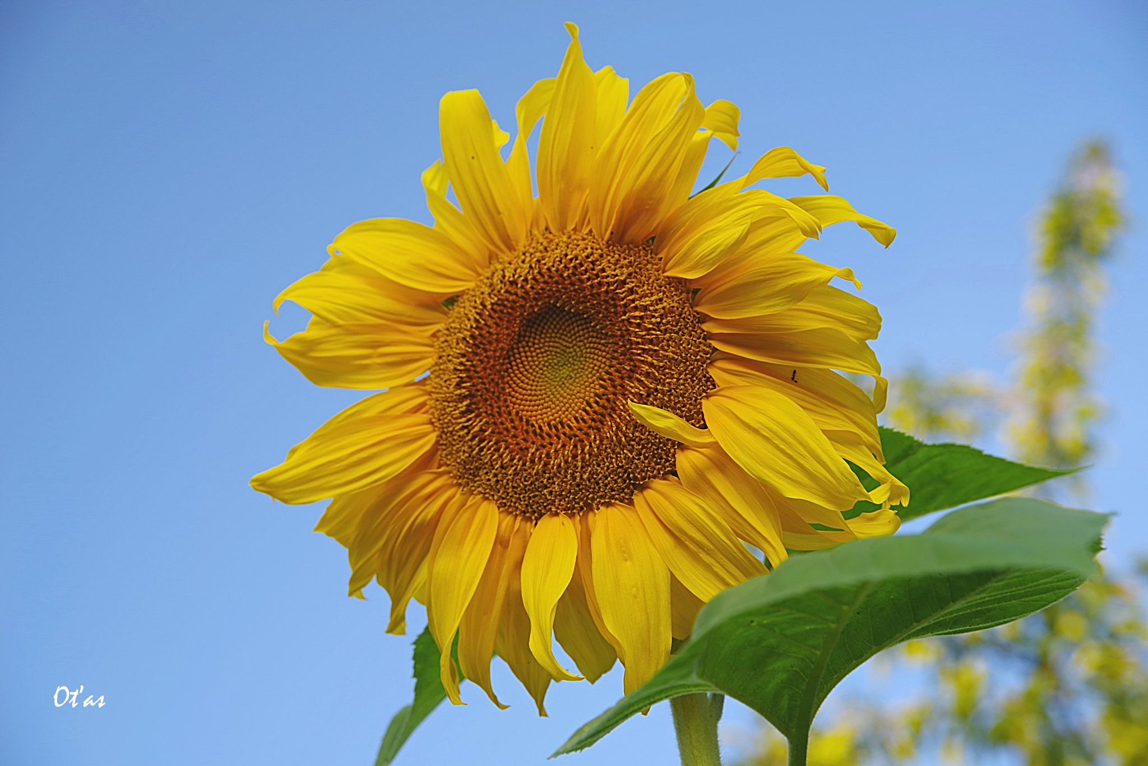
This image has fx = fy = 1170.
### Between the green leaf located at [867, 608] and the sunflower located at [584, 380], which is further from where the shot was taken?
sunflower

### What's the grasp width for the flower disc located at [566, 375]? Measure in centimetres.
9.7

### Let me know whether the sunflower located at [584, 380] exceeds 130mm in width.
Yep.

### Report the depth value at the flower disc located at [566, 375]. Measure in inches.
17.0

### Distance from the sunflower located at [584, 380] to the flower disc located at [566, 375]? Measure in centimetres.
0.8

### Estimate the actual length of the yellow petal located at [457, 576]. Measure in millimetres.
70

